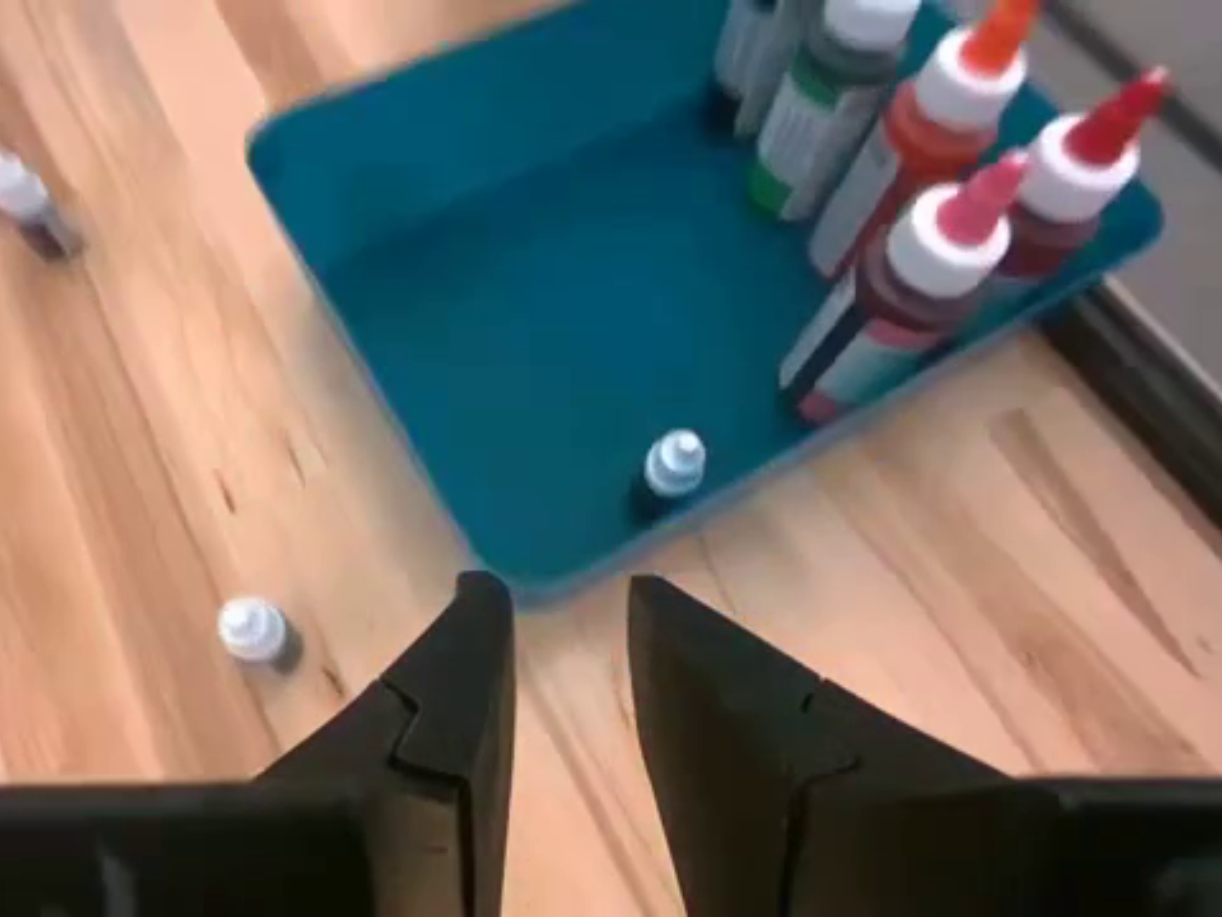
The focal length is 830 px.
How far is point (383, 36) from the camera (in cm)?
38.5
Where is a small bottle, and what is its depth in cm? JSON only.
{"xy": [899, 304], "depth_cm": 23.8}
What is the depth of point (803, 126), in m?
0.304
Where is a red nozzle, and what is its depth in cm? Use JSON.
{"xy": [1103, 136], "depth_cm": 22.2}
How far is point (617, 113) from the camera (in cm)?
35.6
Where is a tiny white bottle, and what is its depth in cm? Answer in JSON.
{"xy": [21, 199], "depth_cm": 30.5}
